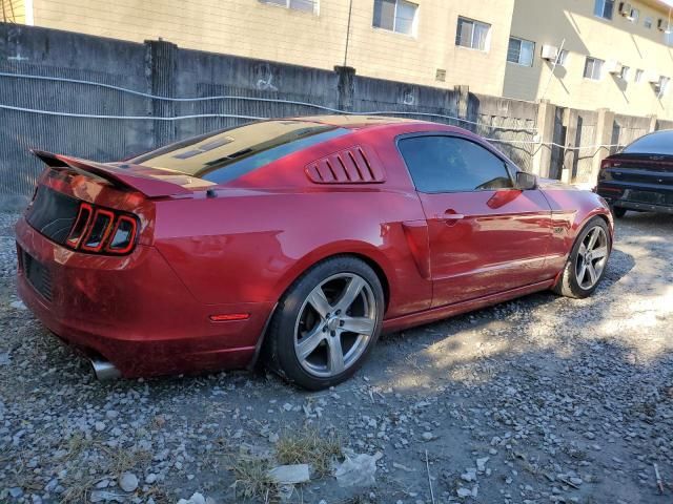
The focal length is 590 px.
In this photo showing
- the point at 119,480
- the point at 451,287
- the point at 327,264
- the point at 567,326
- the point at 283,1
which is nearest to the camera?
the point at 119,480

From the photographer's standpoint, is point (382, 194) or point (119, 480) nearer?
point (119, 480)

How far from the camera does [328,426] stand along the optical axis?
2.81 m

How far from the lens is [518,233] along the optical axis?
4.15 m

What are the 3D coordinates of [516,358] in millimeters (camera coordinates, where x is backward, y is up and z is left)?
(-3783, -690, -1165)

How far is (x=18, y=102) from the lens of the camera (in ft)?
22.2

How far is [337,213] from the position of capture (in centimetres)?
306

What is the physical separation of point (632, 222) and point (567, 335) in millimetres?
5936

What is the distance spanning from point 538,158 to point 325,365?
12.2 meters

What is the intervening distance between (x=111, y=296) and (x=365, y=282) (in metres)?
1.31

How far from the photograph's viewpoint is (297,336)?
9.87ft

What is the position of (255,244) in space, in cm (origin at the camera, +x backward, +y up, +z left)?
(-275, 4, 38)

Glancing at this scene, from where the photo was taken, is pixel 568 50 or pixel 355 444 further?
pixel 568 50

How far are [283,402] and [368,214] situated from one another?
1095mm

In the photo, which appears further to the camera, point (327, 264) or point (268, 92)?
point (268, 92)

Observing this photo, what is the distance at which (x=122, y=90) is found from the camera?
744 centimetres

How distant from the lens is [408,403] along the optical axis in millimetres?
3117

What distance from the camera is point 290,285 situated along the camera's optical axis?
292cm

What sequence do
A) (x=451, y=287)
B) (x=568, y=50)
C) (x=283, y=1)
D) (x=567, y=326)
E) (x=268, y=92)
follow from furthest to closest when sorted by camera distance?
(x=568, y=50) > (x=283, y=1) > (x=268, y=92) > (x=567, y=326) > (x=451, y=287)

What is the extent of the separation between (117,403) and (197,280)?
0.77 m

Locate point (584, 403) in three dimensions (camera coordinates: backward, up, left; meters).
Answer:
(-3.22, -0.84, -1.36)

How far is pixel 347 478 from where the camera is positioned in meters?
2.45

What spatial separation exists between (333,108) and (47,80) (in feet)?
14.4
